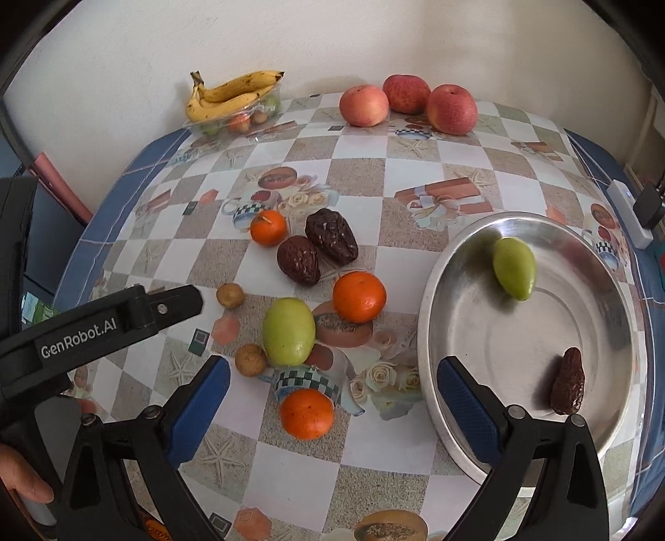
Taking the dark date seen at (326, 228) as reference, the steel bowl seen at (509, 342) appears on the right side in the photo.
If the robot picked up the steel bowl seen at (509, 342), it would carry it to the green fruit seen at (289, 329) by moving it to the left in the frame.
In this shot, the vertical image direction of the green fruit seen at (289, 329) with respect to the dark date is down.
Considering only the image's vertical axis, the way the steel bowl seen at (509, 342) lies from the dark date is down.
